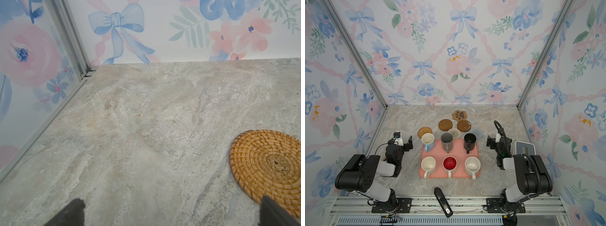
The along-axis distance from the fingertips to the rattan coaster seen at x=281, y=172 works out to 8 cm.
The rattan coaster seen at x=281, y=172 is positioned to the gripper's right.
